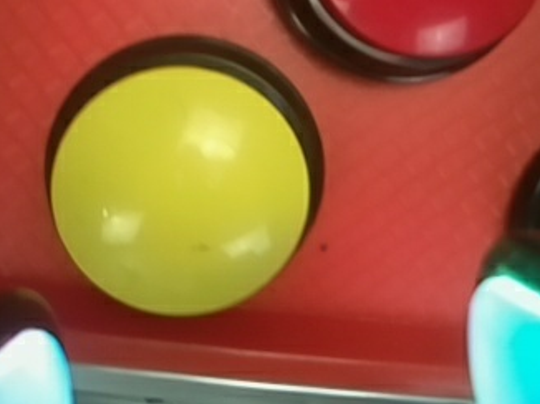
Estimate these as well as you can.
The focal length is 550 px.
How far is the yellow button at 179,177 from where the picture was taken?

0.141 meters

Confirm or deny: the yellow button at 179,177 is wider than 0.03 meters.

Yep

